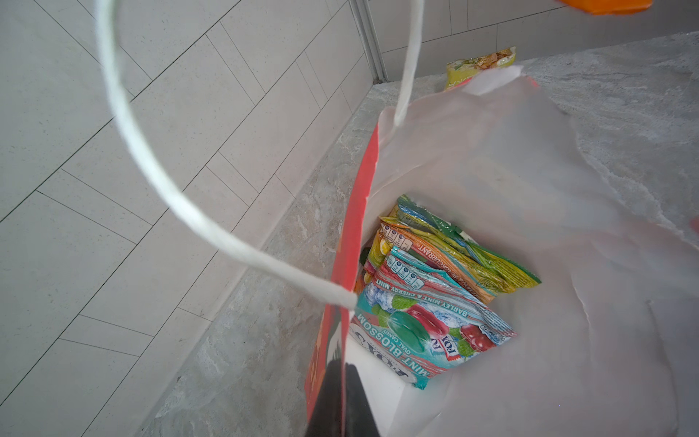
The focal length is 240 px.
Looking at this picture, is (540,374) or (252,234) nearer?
(540,374)

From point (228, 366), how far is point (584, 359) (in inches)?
19.73

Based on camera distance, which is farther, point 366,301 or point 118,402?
point 118,402

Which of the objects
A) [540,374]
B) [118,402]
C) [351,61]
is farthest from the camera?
[351,61]

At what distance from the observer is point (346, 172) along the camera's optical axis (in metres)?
0.590

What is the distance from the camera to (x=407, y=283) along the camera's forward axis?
275 millimetres

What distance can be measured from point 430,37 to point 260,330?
0.777 metres

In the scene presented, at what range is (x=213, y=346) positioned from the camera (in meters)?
0.484

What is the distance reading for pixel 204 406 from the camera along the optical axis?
0.420 meters

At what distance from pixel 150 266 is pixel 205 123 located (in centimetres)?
26.6

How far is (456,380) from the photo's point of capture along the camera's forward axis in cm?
28.3

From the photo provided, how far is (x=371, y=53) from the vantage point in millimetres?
732

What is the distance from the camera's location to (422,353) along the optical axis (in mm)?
276

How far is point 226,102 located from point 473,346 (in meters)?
0.560

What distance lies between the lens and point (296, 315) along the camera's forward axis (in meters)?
0.431

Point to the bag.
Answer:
[492, 158]

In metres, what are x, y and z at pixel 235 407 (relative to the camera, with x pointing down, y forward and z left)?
(0.264, 0.392, 0.166)

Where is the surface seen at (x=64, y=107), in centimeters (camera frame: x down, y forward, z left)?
(-15.9, 33.1, 37.3)
